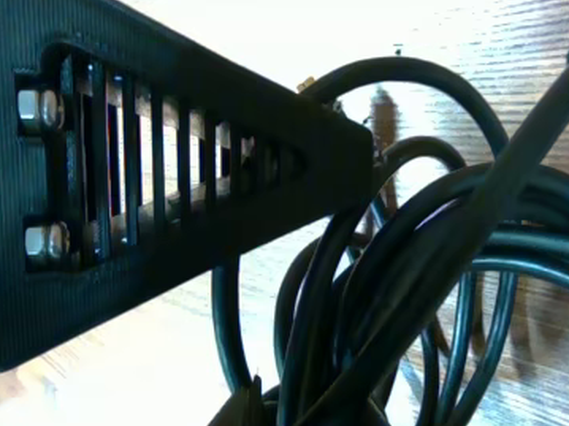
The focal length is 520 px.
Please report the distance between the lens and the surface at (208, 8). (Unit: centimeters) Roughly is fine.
~27 cm
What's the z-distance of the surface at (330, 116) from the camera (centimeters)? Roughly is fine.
~10 cm
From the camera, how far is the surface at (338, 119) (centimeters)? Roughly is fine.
~10 cm
